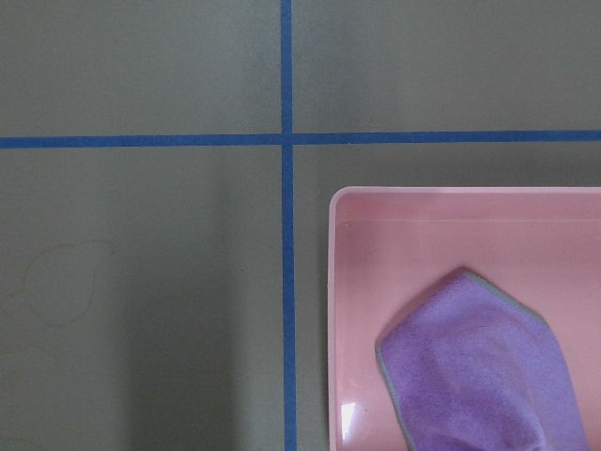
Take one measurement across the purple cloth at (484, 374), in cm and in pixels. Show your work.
Actual size ≈ 14.9 cm
Endpoints: (394, 405), (560, 349)
Size in pixels = √((560 − 394)² + (405 − 349)²) = 175 px
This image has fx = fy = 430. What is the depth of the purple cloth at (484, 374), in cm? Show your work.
Depth = focal length × actual size / size in pixels = 430 × 14.9 / 175 = 36.6 cm
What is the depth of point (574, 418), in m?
0.36
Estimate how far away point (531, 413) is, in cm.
33.7
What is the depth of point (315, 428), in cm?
36.9
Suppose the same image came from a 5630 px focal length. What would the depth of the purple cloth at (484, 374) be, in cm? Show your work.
Depth = focal length × actual size / size in pixels = 5630 × 14.9 / 175 = 479.4 cm
